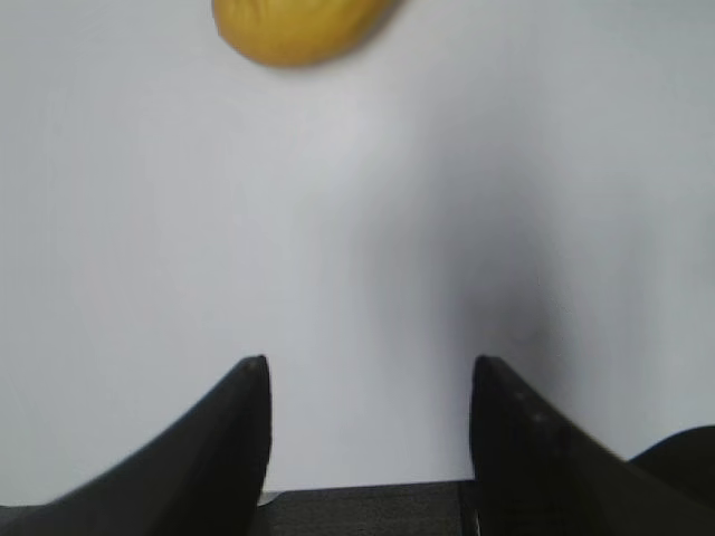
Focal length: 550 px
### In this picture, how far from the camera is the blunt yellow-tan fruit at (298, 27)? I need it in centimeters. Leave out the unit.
21.6

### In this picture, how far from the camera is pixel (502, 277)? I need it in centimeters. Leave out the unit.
28.7

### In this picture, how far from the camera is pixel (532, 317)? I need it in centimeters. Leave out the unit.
29.0

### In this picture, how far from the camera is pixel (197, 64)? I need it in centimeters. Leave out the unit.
26.9

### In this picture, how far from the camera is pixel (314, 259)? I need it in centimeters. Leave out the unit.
28.8

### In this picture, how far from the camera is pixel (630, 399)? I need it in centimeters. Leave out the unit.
29.5

